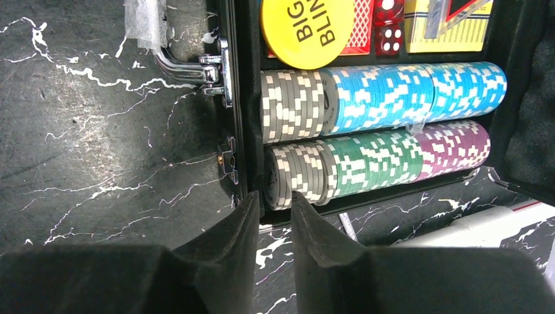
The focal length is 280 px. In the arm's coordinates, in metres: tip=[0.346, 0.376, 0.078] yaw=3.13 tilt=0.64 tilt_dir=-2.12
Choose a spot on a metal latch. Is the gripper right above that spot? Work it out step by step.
Metal latch: pixel (209, 73)
Where the gripper would land: (265, 185)
Offset right in the picture ≈ -0.026 m
Offset up in the picture ≈ 0.062 m
Picture right, in the arm's axes = (cos(yaw), sin(yaw)) = (cos(3.13), sin(3.13)) = (-1.000, 0.012)
Picture up, in the arm's axes = (-sin(yaw), cos(yaw)) = (-0.012, -1.000)
Move = offset right × picture right + offset up × picture up = -0.026 × (-1.000, 0.012) + 0.062 × (-0.012, -1.000) = (0.025, -0.062) m
Target = tip + move = (0.346, 0.376) + (0.025, -0.062) = (0.371, 0.314) m
Distance to move = √(0.025² + (-0.062)²) = 0.067 m
Lined up (within 0.02 m)? 0.067 ≥ 0.02, so no
